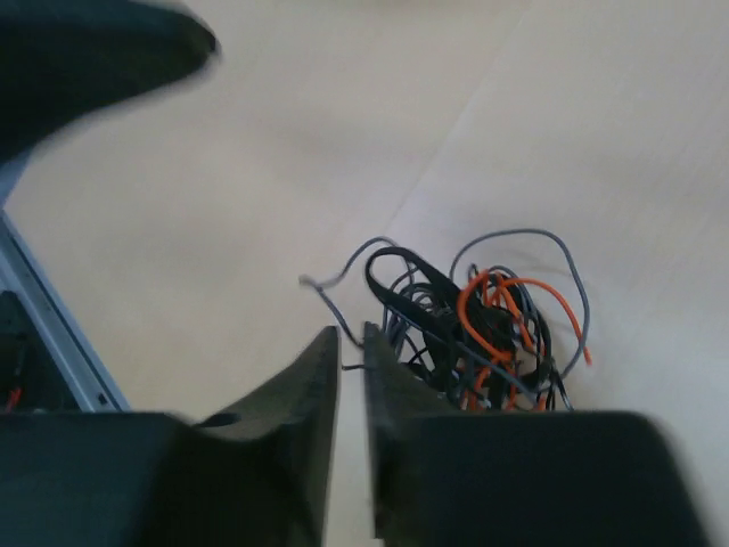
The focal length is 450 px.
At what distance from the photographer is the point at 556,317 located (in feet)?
0.685

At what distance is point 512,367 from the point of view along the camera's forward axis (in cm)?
19.0

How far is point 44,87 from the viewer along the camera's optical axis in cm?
6.9

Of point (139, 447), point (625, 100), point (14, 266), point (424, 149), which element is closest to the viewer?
point (139, 447)

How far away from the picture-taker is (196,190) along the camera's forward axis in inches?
14.36

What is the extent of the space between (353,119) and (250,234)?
0.108 meters

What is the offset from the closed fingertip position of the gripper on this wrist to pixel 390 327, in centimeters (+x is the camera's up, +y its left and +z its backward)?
(-0.7, -1.7, -8.2)

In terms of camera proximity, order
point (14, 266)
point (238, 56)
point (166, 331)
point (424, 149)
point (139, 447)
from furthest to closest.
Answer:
point (14, 266), point (238, 56), point (166, 331), point (424, 149), point (139, 447)

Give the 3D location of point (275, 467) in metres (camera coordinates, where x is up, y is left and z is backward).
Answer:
(-0.023, 0.011, -0.053)

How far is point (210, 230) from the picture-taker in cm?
34.3

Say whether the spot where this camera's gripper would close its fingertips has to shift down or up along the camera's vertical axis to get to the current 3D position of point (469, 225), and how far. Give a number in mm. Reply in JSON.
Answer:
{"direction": "up", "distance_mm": 47}

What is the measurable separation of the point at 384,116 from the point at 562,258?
14.6cm

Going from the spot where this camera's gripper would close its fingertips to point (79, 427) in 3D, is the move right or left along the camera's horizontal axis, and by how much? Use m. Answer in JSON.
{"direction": "left", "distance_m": 0.016}

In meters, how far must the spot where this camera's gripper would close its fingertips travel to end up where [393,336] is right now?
0.082

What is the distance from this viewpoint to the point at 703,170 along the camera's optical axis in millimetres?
195

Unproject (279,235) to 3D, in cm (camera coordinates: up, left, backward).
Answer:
(2.8, 5.9, -30.7)

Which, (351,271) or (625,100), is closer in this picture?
(625,100)

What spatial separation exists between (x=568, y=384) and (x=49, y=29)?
0.684ft

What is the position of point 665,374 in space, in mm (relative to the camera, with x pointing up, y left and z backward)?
(-40, -123, -183)

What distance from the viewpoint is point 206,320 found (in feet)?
1.047

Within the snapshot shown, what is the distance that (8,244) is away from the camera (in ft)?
1.598

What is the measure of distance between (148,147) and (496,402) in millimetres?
386

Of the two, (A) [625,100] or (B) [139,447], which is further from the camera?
(A) [625,100]

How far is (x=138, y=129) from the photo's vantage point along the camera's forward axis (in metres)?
0.435

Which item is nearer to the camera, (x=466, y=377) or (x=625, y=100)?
(x=466, y=377)

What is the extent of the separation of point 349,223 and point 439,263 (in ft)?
0.221

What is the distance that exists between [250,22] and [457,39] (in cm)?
20.9
